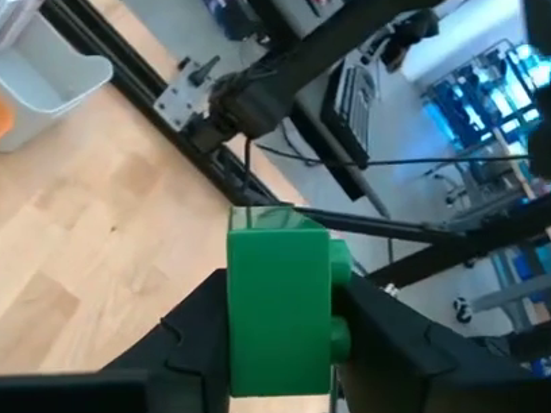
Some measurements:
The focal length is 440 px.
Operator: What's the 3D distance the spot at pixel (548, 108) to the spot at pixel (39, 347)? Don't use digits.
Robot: Fifteen inches.
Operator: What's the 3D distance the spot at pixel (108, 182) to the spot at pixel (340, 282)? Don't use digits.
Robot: Seventeen inches.
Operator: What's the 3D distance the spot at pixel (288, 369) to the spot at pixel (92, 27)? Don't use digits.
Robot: Twenty-four inches.
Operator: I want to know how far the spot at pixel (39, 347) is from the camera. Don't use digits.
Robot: Thirteen inches.
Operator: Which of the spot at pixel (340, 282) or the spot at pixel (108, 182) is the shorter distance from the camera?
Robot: The spot at pixel (340, 282).
